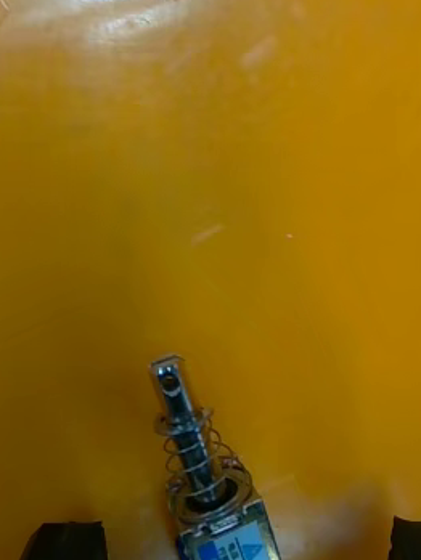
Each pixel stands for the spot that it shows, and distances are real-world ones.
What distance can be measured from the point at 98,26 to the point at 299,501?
8.9 centimetres

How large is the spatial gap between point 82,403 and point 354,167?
60mm

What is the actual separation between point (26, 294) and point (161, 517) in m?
0.046

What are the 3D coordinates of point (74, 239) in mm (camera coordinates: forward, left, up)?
(99, 21, 6)

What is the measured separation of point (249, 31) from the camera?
9.7 cm

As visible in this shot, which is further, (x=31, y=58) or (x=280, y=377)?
(x=280, y=377)

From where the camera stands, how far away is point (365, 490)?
4.75 inches

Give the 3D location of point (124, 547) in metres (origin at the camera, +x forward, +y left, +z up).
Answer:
(0.113, 0.015, -0.046)

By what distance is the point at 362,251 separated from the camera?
0.358 feet

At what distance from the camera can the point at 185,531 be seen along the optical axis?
0.322ft

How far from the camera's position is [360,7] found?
3.91 inches

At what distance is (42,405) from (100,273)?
0.023 meters

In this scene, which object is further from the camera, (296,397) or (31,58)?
(296,397)

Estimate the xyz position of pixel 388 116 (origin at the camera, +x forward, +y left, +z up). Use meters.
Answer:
(0.104, -0.030, 0.028)

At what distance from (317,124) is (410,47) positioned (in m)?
0.021

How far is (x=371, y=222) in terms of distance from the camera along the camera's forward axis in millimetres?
108

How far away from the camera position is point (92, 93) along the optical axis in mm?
94

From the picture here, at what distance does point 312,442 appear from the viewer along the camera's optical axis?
11.6 centimetres

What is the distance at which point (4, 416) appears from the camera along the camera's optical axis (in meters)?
0.103
